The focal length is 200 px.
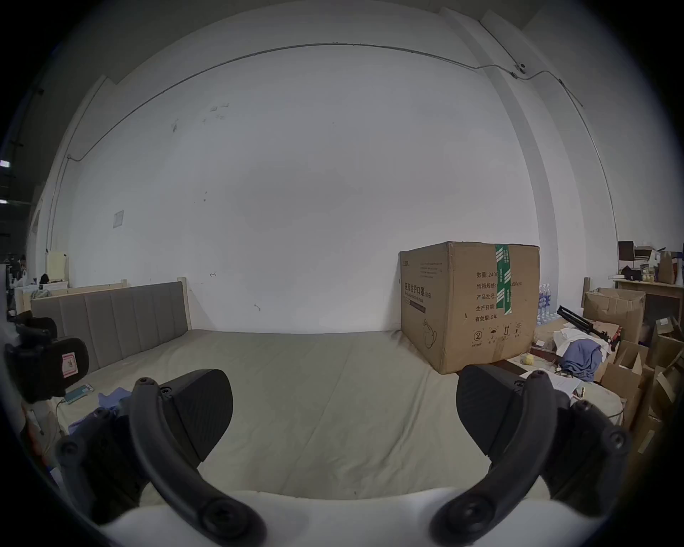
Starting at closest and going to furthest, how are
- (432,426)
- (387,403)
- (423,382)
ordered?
(432,426) < (387,403) < (423,382)

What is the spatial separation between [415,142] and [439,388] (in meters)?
1.503

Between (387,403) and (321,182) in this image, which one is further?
(321,182)

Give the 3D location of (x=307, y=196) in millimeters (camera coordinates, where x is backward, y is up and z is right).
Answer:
(-1233, 495, -219)

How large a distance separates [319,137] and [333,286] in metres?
1.035

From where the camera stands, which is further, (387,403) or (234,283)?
(234,283)

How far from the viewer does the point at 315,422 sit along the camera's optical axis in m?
0.445

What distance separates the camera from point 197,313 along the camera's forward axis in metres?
1.242

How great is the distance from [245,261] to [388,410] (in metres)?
1.177

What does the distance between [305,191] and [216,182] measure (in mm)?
696

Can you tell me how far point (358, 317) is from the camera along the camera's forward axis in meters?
1.266

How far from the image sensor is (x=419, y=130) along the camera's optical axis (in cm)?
120.5

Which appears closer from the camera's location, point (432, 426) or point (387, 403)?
point (432, 426)

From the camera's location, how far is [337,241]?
1.249 metres

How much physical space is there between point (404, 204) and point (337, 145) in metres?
0.609

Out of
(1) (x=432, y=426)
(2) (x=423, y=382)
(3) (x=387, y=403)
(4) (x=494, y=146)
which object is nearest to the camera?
(1) (x=432, y=426)

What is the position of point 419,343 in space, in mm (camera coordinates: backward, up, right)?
(-907, -340, 381)

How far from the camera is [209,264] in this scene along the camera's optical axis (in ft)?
4.051

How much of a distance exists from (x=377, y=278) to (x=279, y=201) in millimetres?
803

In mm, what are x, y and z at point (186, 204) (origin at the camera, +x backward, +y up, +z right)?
(-1211, 538, -1196)

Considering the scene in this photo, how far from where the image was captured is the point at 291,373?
71.6cm

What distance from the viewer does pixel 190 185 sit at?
47.47 inches

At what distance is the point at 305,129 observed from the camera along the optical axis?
3.962 ft
